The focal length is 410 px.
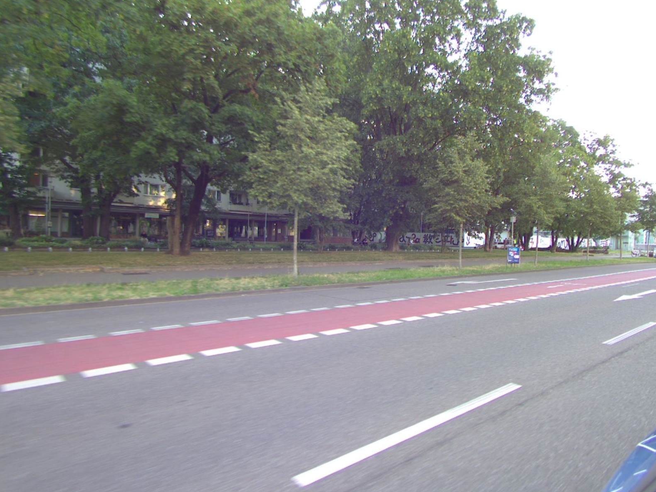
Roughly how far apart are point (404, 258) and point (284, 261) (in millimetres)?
8753

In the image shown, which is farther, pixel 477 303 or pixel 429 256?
pixel 429 256

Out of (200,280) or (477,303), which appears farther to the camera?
(200,280)

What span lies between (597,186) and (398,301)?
30.1 metres

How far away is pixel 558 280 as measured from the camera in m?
16.8

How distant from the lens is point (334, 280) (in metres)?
14.0

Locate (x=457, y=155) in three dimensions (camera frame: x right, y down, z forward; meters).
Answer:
(6.53, -4.40, 20.93)

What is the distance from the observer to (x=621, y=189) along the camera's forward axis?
39.5m

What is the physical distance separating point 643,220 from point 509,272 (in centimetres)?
3649

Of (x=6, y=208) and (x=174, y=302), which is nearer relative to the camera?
(x=174, y=302)

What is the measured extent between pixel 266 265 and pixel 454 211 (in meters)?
9.72

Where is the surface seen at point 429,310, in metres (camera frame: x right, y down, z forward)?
(2.23, 1.36, 9.14)

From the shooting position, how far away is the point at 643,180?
47509mm

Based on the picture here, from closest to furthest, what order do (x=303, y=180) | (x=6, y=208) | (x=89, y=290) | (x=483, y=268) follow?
1. (x=89, y=290)
2. (x=303, y=180)
3. (x=483, y=268)
4. (x=6, y=208)

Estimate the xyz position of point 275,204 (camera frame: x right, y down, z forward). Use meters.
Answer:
(-2.01, -1.52, 15.70)

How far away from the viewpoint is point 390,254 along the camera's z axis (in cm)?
2627

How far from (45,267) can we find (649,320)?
17254 mm

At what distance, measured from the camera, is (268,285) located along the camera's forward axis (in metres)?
12.3

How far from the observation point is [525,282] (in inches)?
632

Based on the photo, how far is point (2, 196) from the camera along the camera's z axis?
106 feet

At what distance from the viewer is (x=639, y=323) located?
8065 millimetres

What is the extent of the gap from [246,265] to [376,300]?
8887mm

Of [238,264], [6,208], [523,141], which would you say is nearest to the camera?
[238,264]
